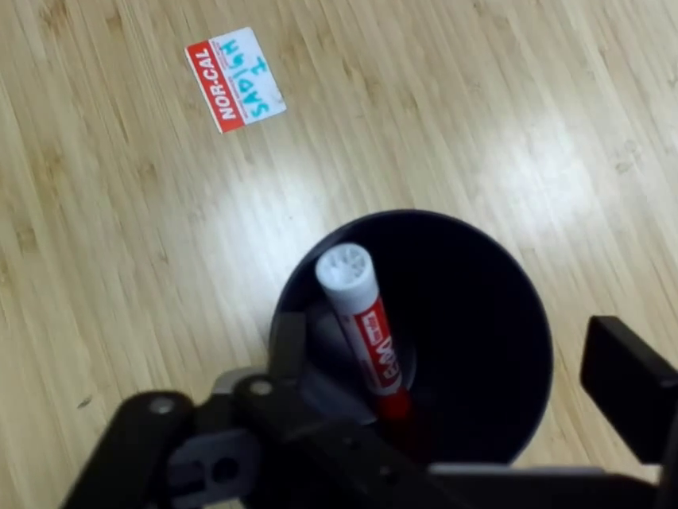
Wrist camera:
Given the orange marker @ <369, 330> and point <262, 206>, return the one farther from the camera.

Point <262, 206>

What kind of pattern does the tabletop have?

Light wood grain streaks

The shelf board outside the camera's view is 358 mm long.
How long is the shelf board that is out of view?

358 mm

Estimate depth: the flat red-white sticker @ <235, 79>. Give it in centimetres.

About 30.7 cm

Depth of point <264, 165> from the viewer? Give it in centimetres.

About 30.1 cm

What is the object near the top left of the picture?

It is a red and white sticker or label with teal handwriting on it.

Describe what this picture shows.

A robot gripper is over a dark round container with a red and white marker inside, on a wooden surface with a small label lying nearby.

